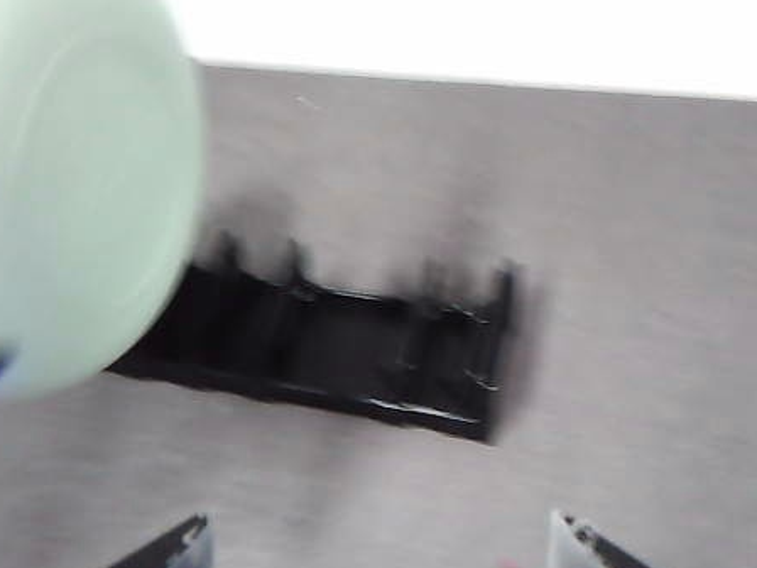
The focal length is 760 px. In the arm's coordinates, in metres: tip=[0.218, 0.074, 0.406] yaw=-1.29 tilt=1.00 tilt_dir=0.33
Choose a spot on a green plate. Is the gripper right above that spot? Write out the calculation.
Green plate: pixel (19, 173)
Going straight down, the gripper lands: below the picture
Gap right in the picture ≈ -0.140 m
Gap up in the picture ≈ 0.166 m
Picture right, in the arm's axes = (cos(yaw), sin(yaw)) = (cos(-1.29), sin(-1.29)) = (0.277, -0.961)
Picture up, in the arm's axes = (-sin(yaw), cos(yaw)) = (0.961, 0.277)
Move = gap right × picture right + gap up × picture up = -0.140 × (0.277, -0.961) + 0.166 × (0.961, 0.277) = (0.121, 0.181) m
New position = tip + move = (0.218, 0.074) + (0.121, 0.181) = (0.339, 0.255) m
Distance to move = √(0.121² + 0.181²) = 0.218 m
Lined up (within 0.02 m)? 0.218 ≥ 0.02, so no
